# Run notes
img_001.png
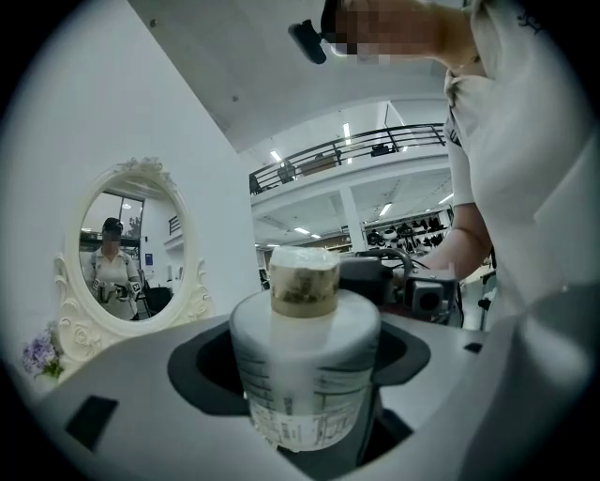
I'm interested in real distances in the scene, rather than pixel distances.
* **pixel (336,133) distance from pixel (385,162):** 2.64 metres
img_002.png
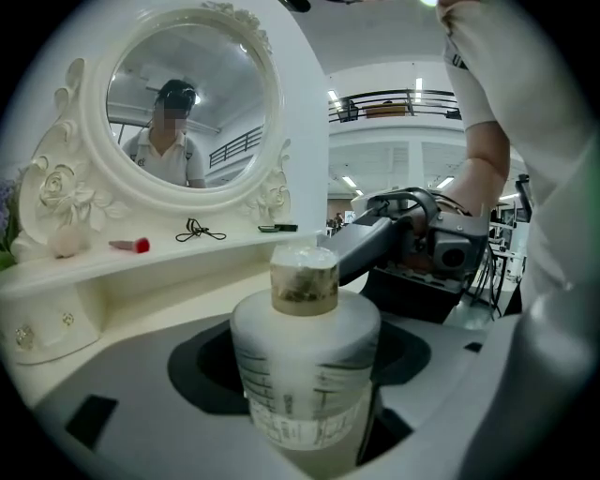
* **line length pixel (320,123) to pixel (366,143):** 2.33 metres
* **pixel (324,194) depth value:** 0.87 metres
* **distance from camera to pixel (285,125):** 0.42 metres
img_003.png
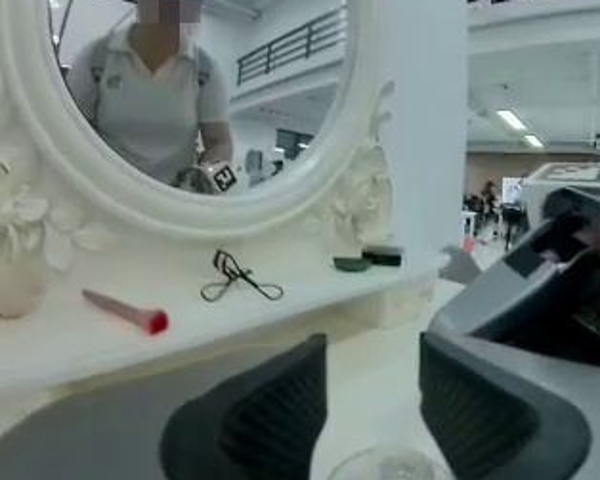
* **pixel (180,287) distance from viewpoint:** 0.30 metres
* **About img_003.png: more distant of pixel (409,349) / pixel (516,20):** pixel (516,20)
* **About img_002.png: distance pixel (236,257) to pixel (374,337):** 0.32 metres
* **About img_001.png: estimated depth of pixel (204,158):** 0.70 metres
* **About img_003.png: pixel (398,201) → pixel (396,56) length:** 0.31 metres
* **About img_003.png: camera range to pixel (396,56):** 0.48 metres
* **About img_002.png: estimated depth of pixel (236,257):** 0.32 metres
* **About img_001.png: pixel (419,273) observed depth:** 0.12 metres
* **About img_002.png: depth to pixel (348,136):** 2.44 metres
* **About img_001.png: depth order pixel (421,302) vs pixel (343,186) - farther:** pixel (343,186)
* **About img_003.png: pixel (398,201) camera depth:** 0.57 metres
